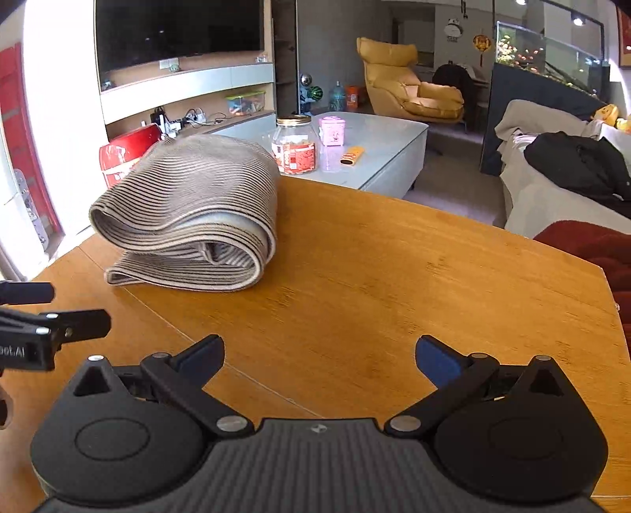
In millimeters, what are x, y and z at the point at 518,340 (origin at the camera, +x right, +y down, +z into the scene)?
(142, 51, 171)

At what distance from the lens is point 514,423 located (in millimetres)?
48

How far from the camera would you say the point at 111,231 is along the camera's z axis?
0.649 ft

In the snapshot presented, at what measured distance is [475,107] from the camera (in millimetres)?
2952

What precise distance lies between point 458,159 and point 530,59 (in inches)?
44.05

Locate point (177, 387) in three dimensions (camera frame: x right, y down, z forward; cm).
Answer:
(-3.8, 3.2, 6.8)

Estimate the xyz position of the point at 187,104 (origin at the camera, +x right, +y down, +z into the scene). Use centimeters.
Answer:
(-112.9, -140.9, 207.3)

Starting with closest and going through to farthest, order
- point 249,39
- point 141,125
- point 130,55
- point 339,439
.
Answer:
point 339,439, point 130,55, point 141,125, point 249,39

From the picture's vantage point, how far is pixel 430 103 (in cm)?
186.1

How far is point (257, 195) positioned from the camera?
22.3 cm

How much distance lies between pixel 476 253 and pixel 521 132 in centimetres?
172.1

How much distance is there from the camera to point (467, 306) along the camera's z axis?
200 mm

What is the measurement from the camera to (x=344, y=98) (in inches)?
148.92

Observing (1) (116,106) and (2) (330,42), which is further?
(2) (330,42)

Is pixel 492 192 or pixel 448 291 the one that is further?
pixel 492 192

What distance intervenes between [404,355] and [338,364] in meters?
0.04

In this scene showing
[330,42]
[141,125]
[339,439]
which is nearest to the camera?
[339,439]

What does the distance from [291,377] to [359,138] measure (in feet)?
3.37

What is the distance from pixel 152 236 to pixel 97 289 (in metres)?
0.09

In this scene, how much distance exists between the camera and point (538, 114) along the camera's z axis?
132.9 cm

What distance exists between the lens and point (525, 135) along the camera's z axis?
1247 mm

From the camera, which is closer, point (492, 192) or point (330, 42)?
point (492, 192)

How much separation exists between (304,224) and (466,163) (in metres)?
2.33
